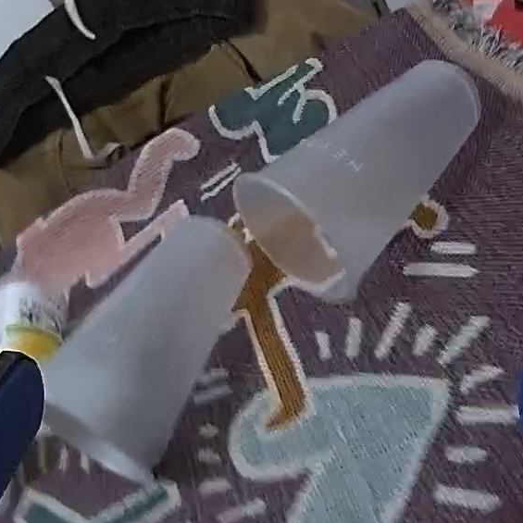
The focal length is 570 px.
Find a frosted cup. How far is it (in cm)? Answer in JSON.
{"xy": [324, 209], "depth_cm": 26.4}
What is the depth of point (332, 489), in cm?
22.6
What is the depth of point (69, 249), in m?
0.485
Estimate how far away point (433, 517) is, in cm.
19.4
